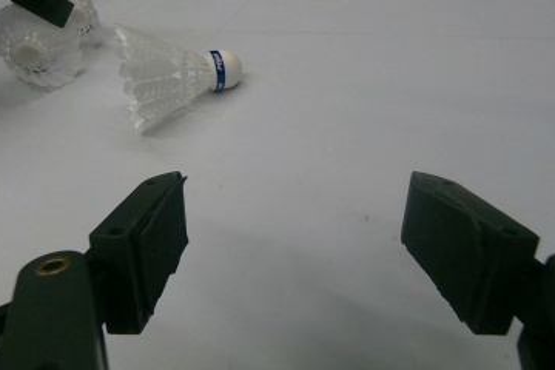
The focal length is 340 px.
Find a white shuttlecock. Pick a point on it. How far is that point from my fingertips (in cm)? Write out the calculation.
Where the fingertips would meet: pixel (294, 204), depth ~ 11.2 cm
White shuttlecock: pixel (37, 47), depth ~ 26.8 cm
Forward = object depth - fingertip depth = 26.8 - 11.2 = 15.6 cm
Right of the fingertips ~ -19.4 cm
Down from the fingertips ~ -11.8 cm
Straight-line distance = sqrt(forward**2 + right**2 + down**2) = sqrt(15.6**2 + (-19.4)**2 + (-11.8)**2) = 27.5 cm
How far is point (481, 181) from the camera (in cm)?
14.7
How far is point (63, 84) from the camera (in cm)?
28.5
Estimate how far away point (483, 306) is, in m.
0.070
